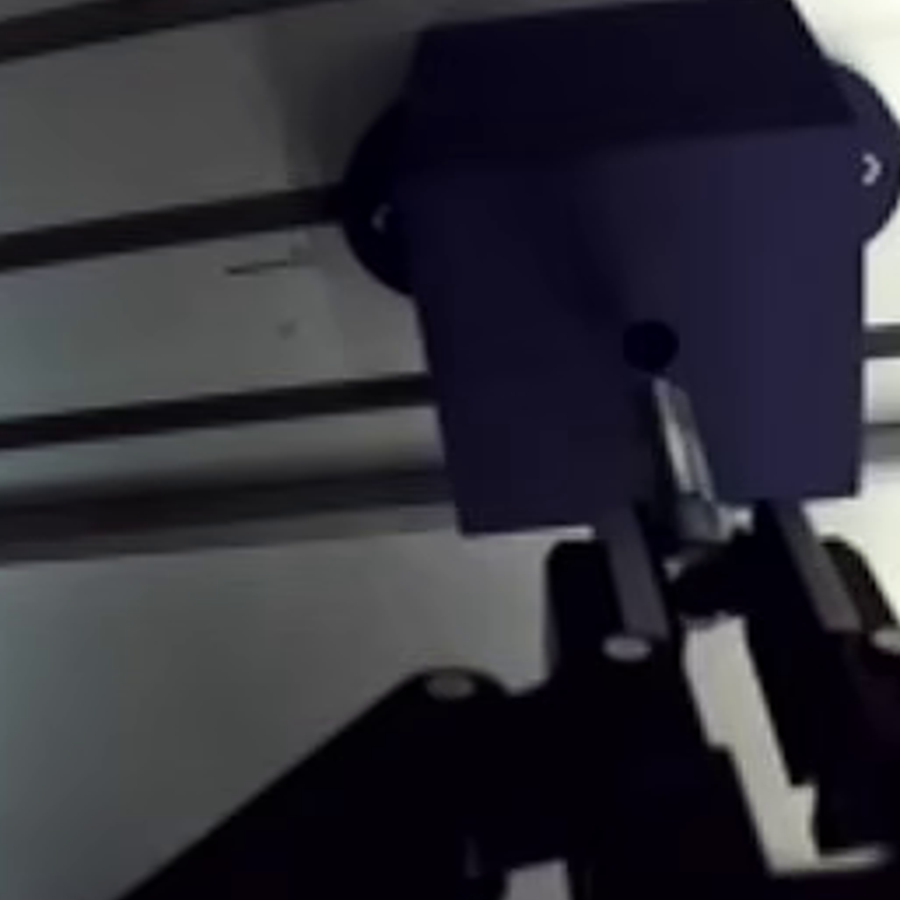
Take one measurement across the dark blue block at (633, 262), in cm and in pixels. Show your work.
Real size: about 7.8 cm
Opposite edges: (396, 290), (873, 235)
Size in pixels = sqrt((873 - 396)^2 + (290 - 235)^2) = 480 px
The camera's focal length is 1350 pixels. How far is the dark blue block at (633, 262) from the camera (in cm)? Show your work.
Distance = focal length * real size / size in pixels = 1350 * 7.8 / 480 = 21.9 cm
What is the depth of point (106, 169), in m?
0.284
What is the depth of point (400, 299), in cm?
30.0
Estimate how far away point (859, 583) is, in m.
0.158
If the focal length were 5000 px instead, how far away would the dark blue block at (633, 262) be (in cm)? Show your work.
Distance = focal length * real size / size in pixels = 5000 * 7.8 / 480 = 81.2 cm
